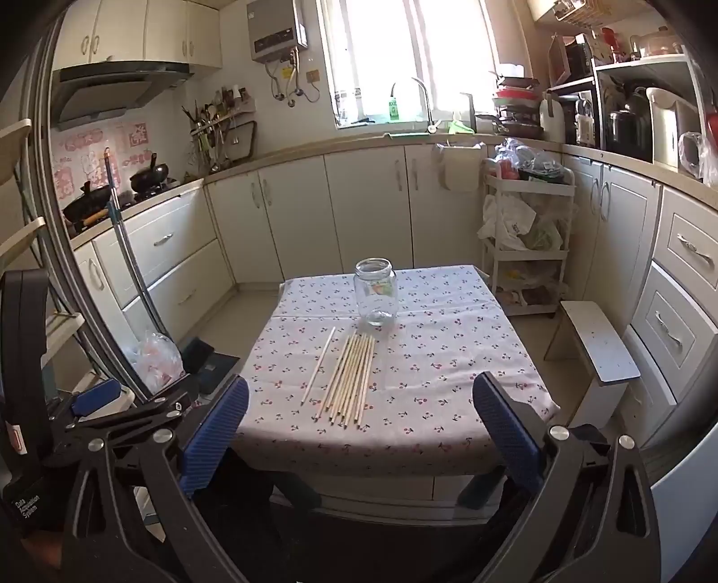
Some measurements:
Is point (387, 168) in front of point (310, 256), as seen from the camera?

Yes.

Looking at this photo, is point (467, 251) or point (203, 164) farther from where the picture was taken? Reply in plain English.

Point (203, 164).

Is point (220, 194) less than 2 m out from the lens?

Yes.

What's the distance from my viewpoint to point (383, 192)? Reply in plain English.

Approximately 1.20 m.

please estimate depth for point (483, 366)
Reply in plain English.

Roughly 0.41 m.

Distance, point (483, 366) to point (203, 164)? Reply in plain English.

That's roughly 2.11 m.

